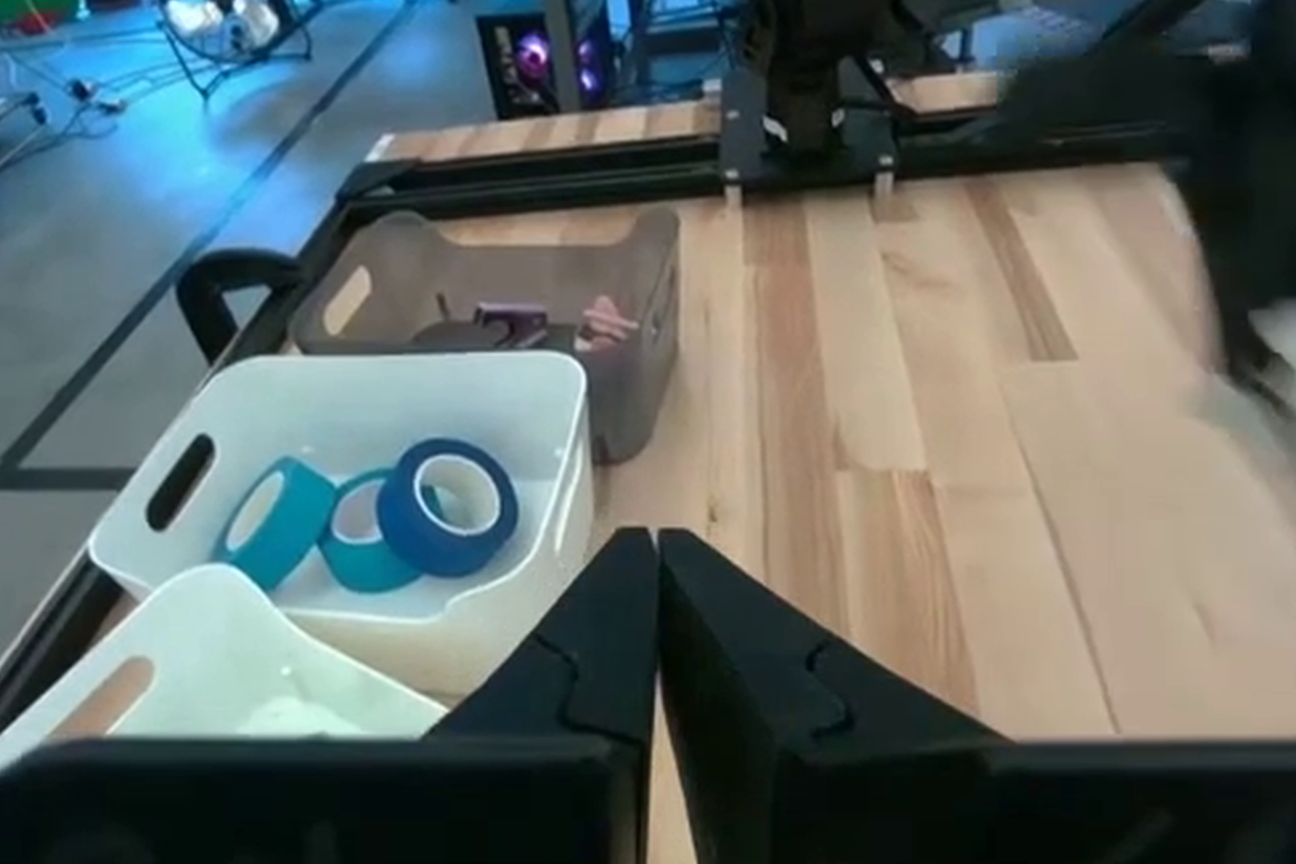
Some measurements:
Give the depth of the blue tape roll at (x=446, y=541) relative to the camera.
374 mm

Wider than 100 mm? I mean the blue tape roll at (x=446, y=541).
No

